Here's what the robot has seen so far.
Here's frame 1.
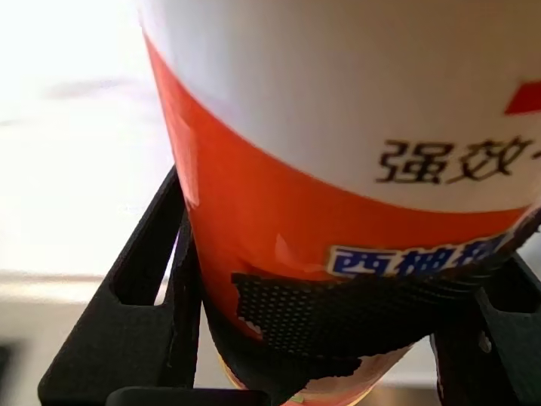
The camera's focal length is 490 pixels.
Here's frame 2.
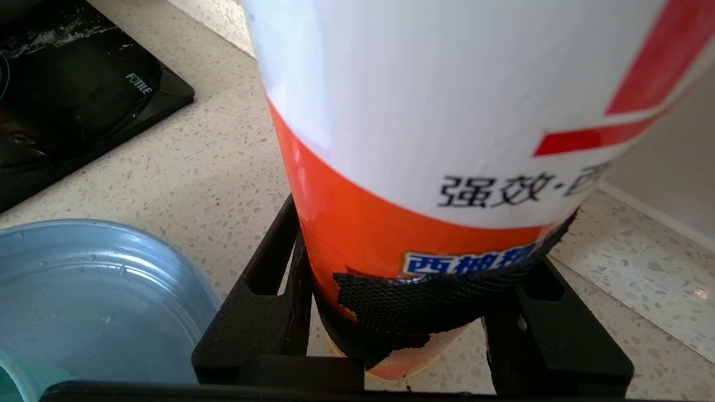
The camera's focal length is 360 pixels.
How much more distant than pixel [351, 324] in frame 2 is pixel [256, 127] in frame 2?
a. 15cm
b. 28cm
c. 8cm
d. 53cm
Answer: a.
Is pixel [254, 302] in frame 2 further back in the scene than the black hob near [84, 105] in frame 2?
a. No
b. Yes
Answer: a.
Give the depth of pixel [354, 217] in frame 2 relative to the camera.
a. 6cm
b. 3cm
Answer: a.
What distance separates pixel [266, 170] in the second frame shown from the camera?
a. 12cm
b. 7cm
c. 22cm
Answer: c.
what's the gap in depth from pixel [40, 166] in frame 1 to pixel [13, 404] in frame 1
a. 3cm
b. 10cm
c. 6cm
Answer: b.
